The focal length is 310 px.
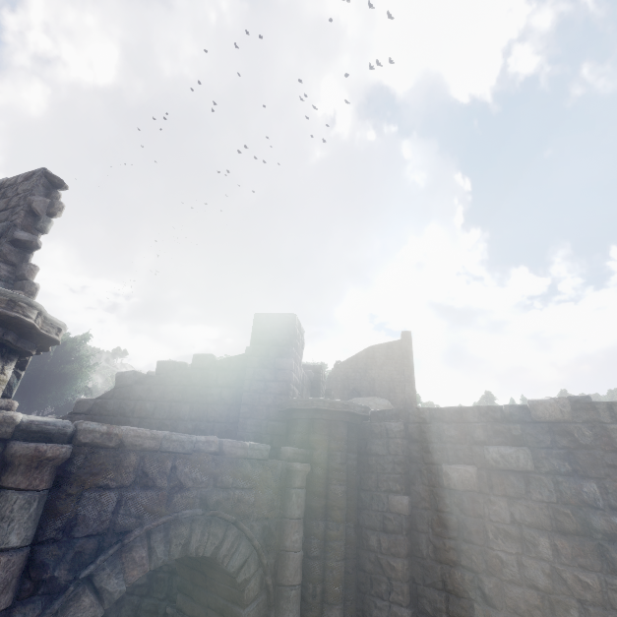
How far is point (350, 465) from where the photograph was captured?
23.7 ft

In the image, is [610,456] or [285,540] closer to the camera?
[610,456]

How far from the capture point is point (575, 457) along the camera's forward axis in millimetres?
5240

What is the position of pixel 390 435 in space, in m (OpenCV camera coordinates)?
(1.87, 2.93, 7.22)

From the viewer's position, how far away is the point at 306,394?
12.3 m

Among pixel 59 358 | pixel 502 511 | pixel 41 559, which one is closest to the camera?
pixel 41 559

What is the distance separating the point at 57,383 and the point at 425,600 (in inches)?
1477

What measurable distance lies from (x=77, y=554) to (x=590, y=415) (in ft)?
25.2

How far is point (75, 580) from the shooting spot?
3.55 meters

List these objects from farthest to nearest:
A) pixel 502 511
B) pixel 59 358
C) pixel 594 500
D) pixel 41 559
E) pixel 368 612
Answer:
1. pixel 59 358
2. pixel 368 612
3. pixel 502 511
4. pixel 594 500
5. pixel 41 559

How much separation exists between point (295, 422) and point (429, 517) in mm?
3399

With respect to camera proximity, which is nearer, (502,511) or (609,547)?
(609,547)

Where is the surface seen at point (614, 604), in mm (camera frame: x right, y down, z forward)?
(4244, 4121, 4394)

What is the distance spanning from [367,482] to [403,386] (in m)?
35.1

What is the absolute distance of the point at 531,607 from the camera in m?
4.90

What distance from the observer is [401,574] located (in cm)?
601

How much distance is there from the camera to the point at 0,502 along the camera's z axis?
3.17m

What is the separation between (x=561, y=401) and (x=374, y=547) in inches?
182

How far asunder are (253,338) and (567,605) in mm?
7856

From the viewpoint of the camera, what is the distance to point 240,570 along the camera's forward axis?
5.16m

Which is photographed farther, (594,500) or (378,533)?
(378,533)

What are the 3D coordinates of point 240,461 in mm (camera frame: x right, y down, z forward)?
(-1217, 2751, 5643)

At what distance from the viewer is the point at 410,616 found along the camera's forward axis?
573 cm
